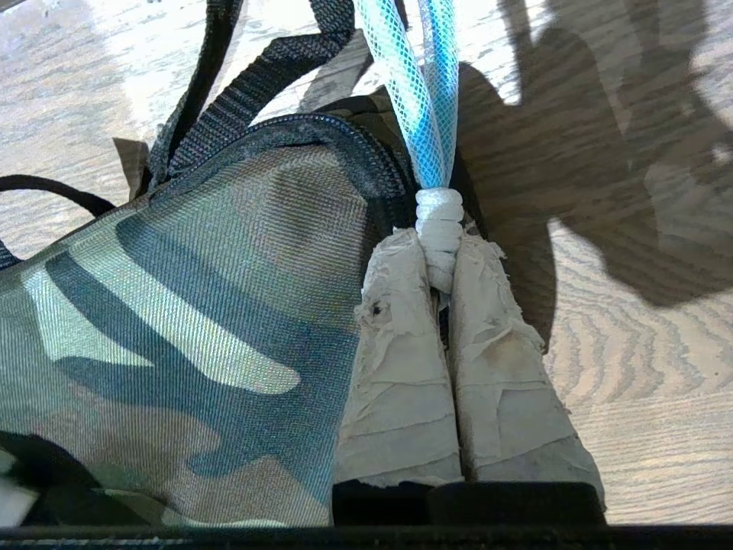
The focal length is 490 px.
Between the surface at (640, 204) and the surface at (305, 206), the greater distance from the camera belongs to the surface at (640, 204).
A straight line from the surface at (305, 206) to the surface at (505, 68) would be seven inches long.
Measured from the camera, the farther of the surface at (695, 345) and the surface at (36, 225) is the surface at (36, 225).
The surface at (712, 495) has a depth from the camera of fourteen inches.
